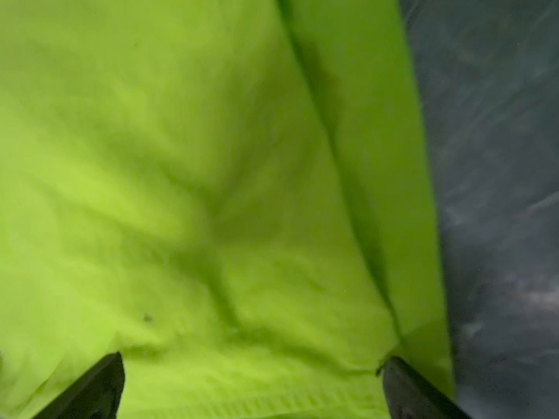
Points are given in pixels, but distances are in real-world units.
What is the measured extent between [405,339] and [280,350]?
1.99 inches

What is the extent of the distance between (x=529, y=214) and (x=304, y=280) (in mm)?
71

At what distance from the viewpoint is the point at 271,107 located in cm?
10.0

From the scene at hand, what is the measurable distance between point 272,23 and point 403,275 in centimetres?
9.3

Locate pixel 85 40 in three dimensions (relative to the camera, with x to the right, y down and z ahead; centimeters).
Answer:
(-8.3, -6.7, 10.7)

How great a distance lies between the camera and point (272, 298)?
0.115 meters

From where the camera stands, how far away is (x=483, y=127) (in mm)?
84

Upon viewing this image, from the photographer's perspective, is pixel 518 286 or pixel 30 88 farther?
pixel 30 88

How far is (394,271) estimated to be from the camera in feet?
0.320

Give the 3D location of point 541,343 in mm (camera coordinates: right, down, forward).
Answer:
(79, 38, 88)

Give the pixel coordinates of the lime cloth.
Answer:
(137, 185)

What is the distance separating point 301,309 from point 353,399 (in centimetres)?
3.9

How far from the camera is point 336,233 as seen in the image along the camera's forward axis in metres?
0.101

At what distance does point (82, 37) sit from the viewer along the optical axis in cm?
10.7

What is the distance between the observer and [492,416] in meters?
0.096

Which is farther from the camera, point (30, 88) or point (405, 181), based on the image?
point (30, 88)

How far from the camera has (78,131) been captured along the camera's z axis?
0.112m
